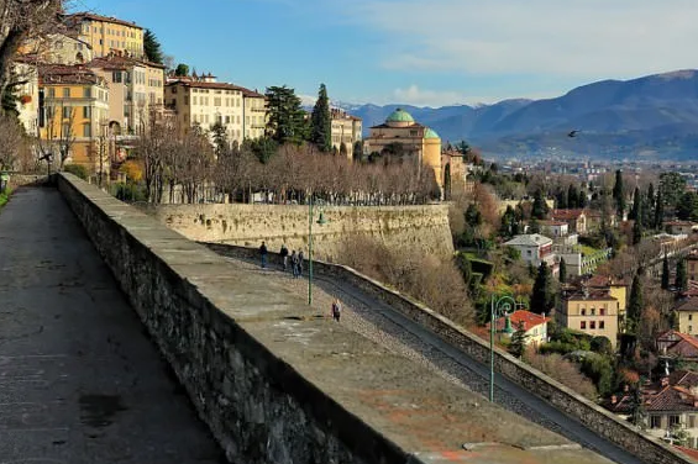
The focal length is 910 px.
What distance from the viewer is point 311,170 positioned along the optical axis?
7647cm

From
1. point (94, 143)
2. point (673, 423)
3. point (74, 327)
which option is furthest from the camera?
point (94, 143)

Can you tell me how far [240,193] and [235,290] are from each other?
69001 mm

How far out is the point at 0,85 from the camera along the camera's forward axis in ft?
87.8

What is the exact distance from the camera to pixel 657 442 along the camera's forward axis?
1088 inches

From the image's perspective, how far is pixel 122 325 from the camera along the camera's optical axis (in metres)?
9.09

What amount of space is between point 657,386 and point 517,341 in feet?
61.9

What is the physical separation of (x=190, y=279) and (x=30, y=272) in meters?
7.16

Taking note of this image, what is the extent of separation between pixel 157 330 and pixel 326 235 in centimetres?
6190

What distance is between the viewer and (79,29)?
2775cm

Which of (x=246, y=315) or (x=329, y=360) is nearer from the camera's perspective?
(x=329, y=360)

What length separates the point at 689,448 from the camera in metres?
48.2

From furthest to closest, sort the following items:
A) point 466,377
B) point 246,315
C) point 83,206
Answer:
point 466,377 > point 83,206 > point 246,315

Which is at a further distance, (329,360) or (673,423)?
(673,423)

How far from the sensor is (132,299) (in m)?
10.1

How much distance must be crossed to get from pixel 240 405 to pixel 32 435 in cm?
164

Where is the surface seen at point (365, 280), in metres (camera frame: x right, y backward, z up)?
(0.73, -41.29, -2.21)

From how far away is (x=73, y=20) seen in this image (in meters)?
26.3

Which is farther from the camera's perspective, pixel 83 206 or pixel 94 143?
pixel 94 143

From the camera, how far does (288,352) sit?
434cm

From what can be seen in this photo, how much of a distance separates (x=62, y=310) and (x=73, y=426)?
13.8 ft

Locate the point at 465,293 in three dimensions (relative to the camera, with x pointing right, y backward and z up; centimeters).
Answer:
(767, -6036, -404)

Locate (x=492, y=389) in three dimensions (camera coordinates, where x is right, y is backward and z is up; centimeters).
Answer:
(428, -2726, -470)
